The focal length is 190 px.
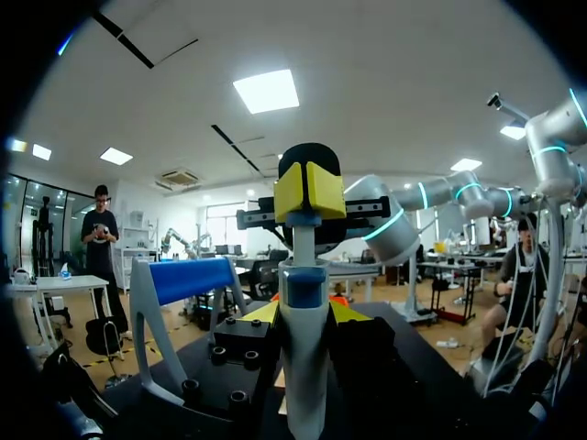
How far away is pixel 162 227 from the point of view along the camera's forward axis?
4.25 m

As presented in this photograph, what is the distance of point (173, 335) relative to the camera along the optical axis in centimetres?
166.4

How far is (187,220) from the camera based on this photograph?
5.36m

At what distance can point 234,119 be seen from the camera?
6.862 ft

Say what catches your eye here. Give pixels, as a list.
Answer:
- pipette (304, 368)

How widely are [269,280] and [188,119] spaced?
228.0 centimetres

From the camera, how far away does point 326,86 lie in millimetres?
1635

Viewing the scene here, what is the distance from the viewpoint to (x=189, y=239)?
17.524ft

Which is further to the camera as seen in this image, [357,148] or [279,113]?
[357,148]

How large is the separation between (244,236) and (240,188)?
6.031 feet

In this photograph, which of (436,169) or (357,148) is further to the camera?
(436,169)

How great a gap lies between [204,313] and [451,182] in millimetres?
2851

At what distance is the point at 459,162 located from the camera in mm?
3017

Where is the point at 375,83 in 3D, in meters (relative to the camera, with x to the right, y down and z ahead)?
(0.762, -1.534, 1.519)

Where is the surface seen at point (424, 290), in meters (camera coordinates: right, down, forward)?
(2.637, 1.319, 3.510)

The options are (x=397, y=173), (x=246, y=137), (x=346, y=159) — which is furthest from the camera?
(x=397, y=173)

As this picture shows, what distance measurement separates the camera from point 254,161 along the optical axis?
3.41m

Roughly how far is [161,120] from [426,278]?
6.71 meters
